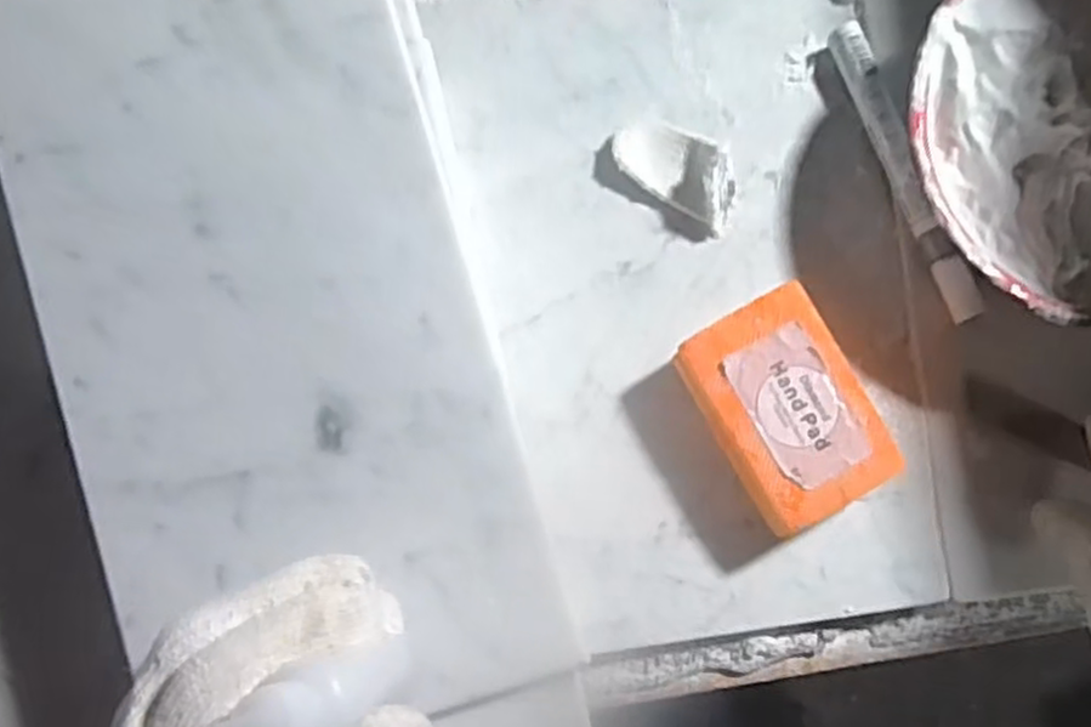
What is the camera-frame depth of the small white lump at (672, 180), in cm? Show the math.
Edge pixels: (613, 134), (730, 213)
True span across the view ≈ 6.2 cm
Span in the image = sqrt((730 - 613)^2 + (213 - 134)^2) = 141 px
Focal length ≈ 850 px
Distance = focal length * true span / span in the image = 850 * 6.2 / 141 = 37.4 cm
